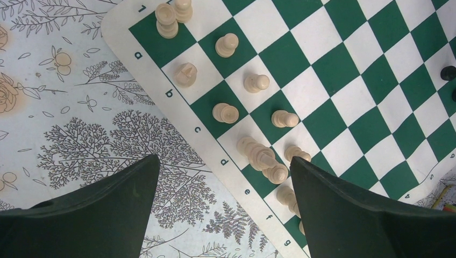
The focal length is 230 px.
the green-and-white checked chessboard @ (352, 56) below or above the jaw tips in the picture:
above
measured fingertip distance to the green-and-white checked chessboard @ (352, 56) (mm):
167
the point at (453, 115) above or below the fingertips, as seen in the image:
above
